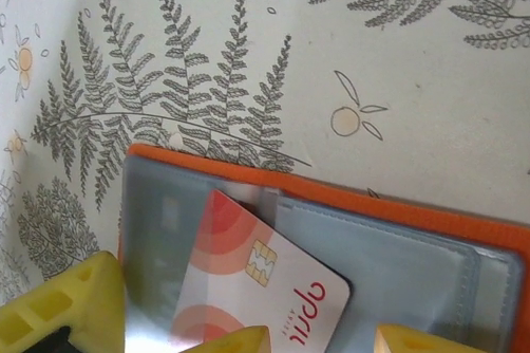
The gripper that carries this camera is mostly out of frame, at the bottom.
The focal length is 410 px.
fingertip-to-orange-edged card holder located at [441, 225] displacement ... Right by 1.1 inches, up by 0.9 inches, forward by 0.6 inches.
